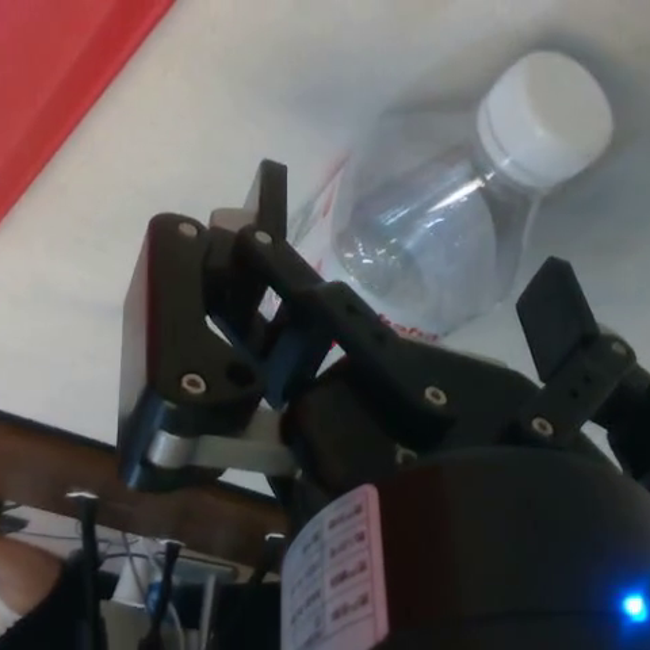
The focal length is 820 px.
How wide does the hand have to open to take the white cap in centimetres? 3.4
